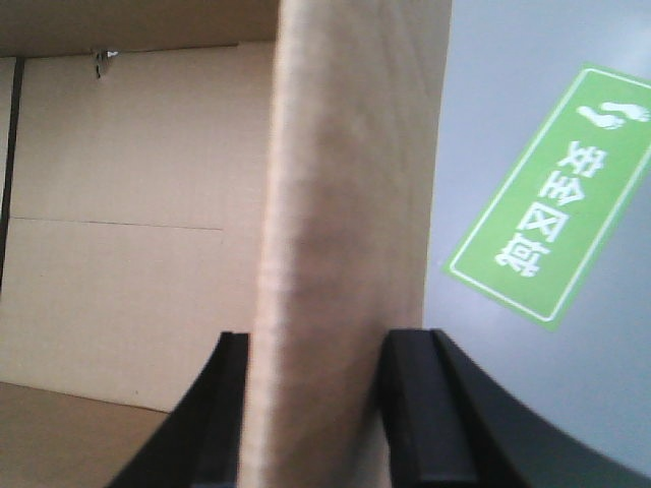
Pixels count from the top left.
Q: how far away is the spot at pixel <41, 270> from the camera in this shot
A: About 393 mm.
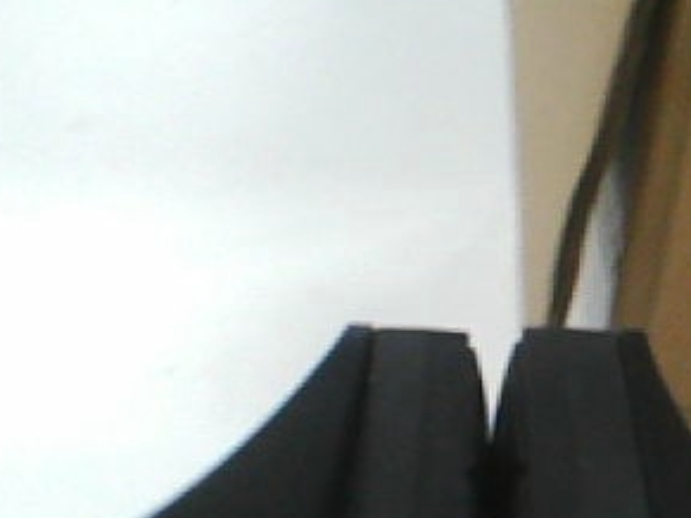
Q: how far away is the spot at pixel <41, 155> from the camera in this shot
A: About 557 mm.
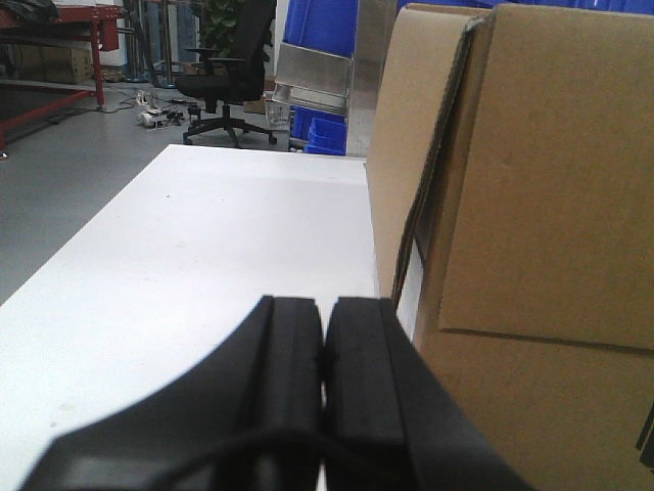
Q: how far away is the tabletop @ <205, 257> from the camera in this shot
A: About 534 mm.
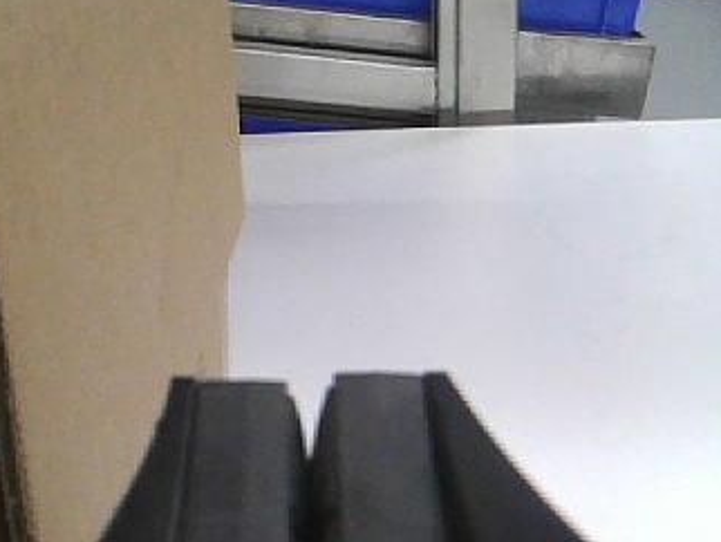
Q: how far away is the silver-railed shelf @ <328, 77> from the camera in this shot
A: About 861 mm.
